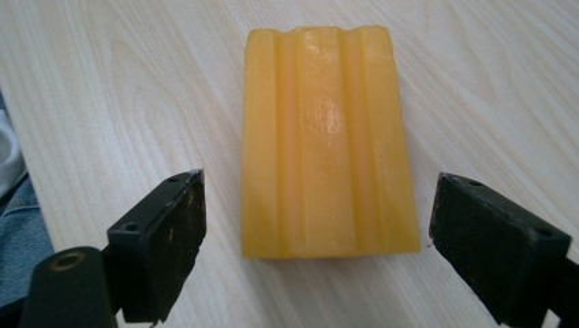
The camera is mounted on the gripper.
Question: Give the true size of the yellow-orange ridged block at x=328, y=197 along its longest axis.
Answer: 4.2 inches

Question: camera to the yellow-orange ridged block at x=328, y=197 distance pls
Answer: 4.9 inches

Question: teleop here, will the yellow-orange ridged block at x=328, y=197 fit between the pads at 7 inches open?
Answer: yes

